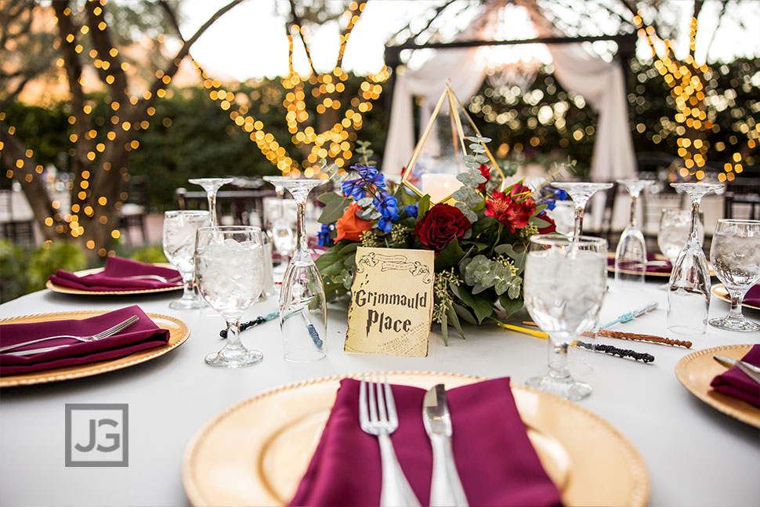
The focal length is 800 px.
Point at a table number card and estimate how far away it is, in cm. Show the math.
Pixel: (391, 302)
Edge pixels: (382, 353), (399, 248)
Size in the image = sqrt((399 - 382)^2 + (353 - 248)^2) = 106 px
Physical size: about 14.1 cm
Depth = focal length * physical size / size in the image = 800 * 14.1 / 106 = 106.4 cm
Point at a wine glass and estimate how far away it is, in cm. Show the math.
Pixel: (302, 287)
Edge pixels: (297, 179), (305, 361)
Size in the image = sqrt((305 - 297)^2 + (361 - 179)^2) = 182 px
Physical size: about 23.8 cm
Depth = focal length * physical size / size in the image = 800 * 23.8 / 182 = 104.6 cm
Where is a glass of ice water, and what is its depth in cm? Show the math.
Pixel: (564, 302)
Edge pixels: (558, 394), (567, 239)
Size in the image = sqrt((567 - 558)^2 + (394 - 239)^2) = 155 px
Physical size: about 16.7 cm
Depth = focal length * physical size / size in the image = 800 * 16.7 / 155 = 86.2 cm
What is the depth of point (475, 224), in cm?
114.3
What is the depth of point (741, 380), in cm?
86.0
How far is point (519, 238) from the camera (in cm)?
115.3
